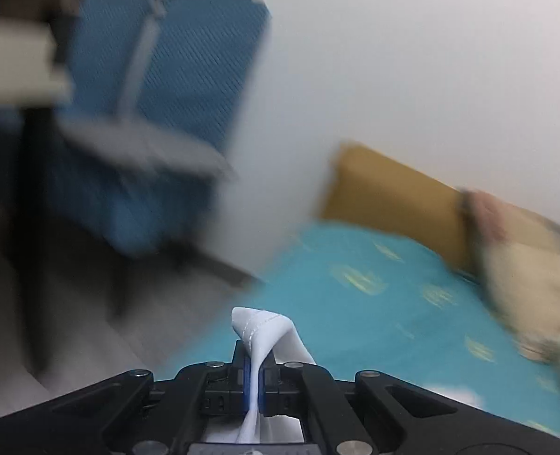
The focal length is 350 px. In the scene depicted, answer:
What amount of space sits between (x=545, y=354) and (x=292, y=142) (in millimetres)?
844

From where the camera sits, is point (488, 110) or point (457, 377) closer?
point (457, 377)

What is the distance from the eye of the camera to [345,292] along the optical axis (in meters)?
0.453

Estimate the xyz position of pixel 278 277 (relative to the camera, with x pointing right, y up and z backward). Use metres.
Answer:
(-0.002, -0.068, -0.469)

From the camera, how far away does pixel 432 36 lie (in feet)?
2.668

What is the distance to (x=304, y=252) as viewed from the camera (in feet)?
1.885

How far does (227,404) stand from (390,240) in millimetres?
690

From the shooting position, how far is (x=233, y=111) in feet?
3.177

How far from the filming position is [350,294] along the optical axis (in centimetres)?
44.9

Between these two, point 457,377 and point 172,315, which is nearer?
point 457,377

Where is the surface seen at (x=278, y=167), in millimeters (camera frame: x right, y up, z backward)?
(-4, 176, -1024)

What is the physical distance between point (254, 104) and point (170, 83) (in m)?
0.271

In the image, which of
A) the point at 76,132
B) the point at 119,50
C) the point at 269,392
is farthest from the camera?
the point at 119,50

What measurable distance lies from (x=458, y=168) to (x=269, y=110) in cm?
56.8

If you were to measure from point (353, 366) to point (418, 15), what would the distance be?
95.3 cm

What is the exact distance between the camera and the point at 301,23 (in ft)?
2.978

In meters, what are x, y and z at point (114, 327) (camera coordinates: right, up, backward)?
(-0.422, -0.250, -0.792)

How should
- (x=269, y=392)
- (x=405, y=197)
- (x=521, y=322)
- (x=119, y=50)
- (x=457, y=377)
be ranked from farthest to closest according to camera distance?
(x=119, y=50) > (x=405, y=197) > (x=521, y=322) > (x=457, y=377) > (x=269, y=392)

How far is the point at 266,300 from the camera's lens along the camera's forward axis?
401 mm

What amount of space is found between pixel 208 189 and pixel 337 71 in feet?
1.632

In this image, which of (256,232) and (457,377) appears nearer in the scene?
(457,377)

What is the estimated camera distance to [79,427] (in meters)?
0.055

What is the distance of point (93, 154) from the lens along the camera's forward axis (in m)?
0.625
